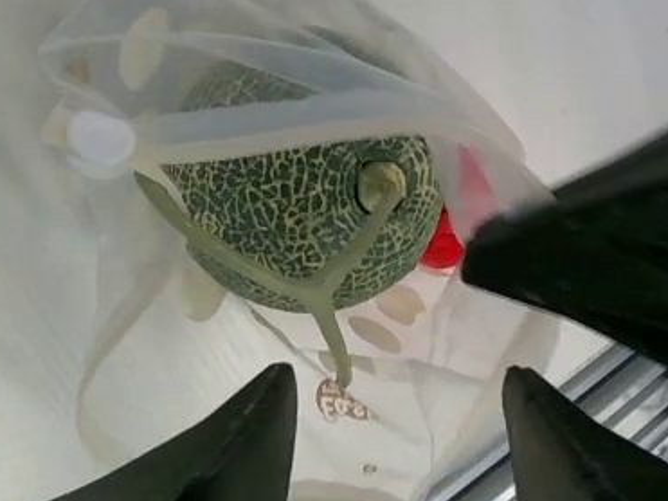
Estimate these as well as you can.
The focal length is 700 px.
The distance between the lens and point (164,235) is 361 mm.
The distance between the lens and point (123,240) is 354 mm.
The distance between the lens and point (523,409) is 122 mm.
